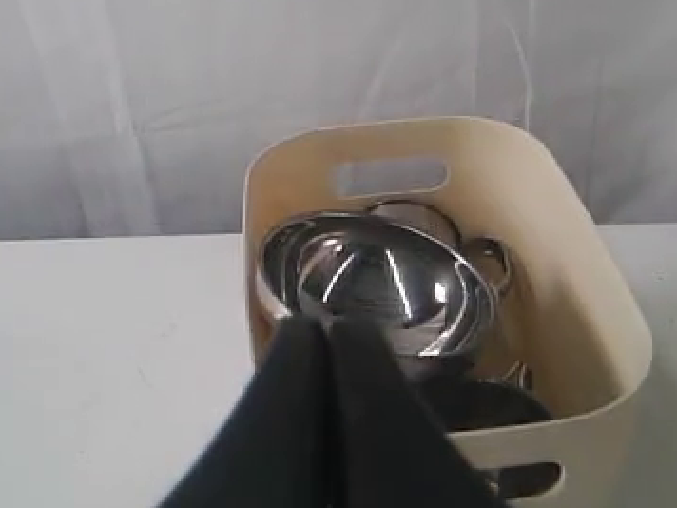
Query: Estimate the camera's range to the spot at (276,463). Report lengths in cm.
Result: About 8.5 cm from the camera.
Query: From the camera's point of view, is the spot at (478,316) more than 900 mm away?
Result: No.
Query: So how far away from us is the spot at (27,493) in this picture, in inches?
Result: The camera is 22.0 in from the spot at (27,493).
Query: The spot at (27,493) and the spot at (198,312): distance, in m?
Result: About 0.168 m apart.
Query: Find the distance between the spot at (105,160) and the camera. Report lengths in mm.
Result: Approximately 762 mm.
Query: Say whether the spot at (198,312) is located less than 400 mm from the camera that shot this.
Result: No.
